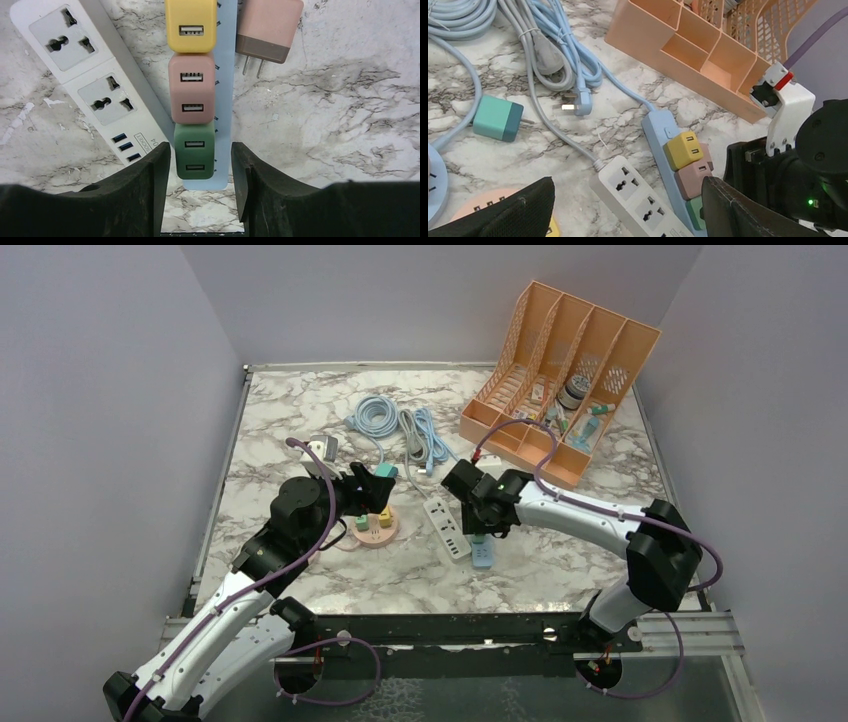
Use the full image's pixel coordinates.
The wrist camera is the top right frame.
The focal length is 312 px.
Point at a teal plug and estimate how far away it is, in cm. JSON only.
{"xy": [497, 120], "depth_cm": 34.0}
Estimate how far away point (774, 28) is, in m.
0.667
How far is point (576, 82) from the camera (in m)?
0.413
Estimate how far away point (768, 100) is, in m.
0.289
